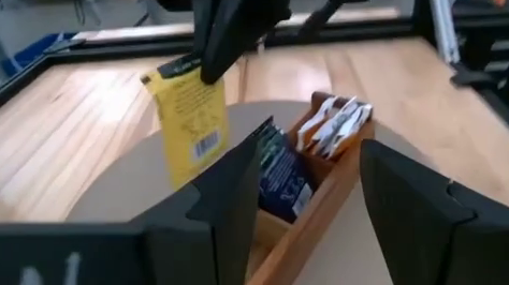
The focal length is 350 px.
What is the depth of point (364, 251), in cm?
28.9
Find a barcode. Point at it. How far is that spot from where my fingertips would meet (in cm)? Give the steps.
Where the fingertips would meet: at (312, 157), depth ≈ 11.0 cm
Barcode: at (208, 141), depth ≈ 23.8 cm
Ahead = object depth − fingertip depth = 23.8 − 11.0 = 12.8 cm
Right of the fingertips ≈ -5.9 cm
Down from the fingertips ≈ 1.2 cm
Distance = √(ahead² + right² + down²) = √(12.8² + (-5.9)² + 1.2²) = 14.1 cm
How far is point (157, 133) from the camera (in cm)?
45.7
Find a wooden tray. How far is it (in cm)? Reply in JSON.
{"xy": [285, 241], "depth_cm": 24.7}
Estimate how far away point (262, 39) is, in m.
0.661
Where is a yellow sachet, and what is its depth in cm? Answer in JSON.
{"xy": [189, 100], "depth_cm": 21.4}
